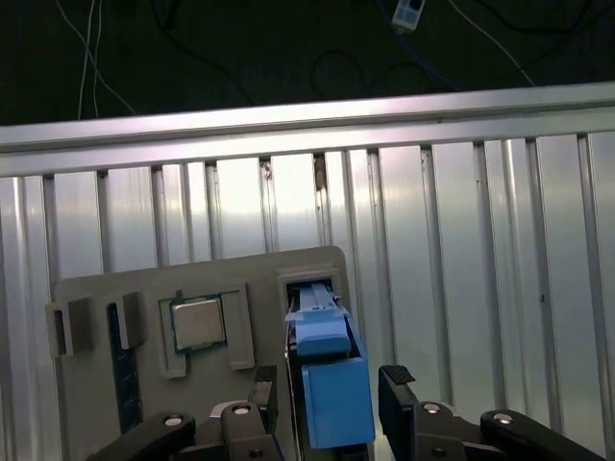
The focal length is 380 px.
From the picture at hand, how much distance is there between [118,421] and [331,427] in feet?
0.70

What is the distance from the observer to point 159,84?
1116 millimetres

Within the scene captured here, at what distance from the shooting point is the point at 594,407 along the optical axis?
11.07 inches

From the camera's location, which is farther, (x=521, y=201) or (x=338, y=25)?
(x=338, y=25)

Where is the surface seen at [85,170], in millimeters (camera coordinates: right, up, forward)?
(-163, 48, 279)

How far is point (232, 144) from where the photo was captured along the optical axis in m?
0.28

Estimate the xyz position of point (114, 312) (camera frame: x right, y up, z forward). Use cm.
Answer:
(-12.5, -5.1, 24.9)

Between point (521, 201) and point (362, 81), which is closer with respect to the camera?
point (521, 201)

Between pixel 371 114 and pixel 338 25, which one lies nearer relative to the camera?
pixel 371 114

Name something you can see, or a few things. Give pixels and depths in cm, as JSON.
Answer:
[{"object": "grey tray", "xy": [97, 298], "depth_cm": 26.7}, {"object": "small square silver chip", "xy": [199, 323], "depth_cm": 26.0}, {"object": "disk", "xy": [323, 330], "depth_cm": 11.9}]

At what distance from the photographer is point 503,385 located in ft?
0.92

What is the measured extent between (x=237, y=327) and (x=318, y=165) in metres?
0.13

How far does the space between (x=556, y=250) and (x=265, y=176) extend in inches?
8.89

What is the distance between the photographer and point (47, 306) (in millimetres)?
246

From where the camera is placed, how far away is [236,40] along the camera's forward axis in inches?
43.92

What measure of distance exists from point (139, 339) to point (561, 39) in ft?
4.69

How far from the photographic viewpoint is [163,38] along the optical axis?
1115 millimetres

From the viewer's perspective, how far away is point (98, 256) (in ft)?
0.91
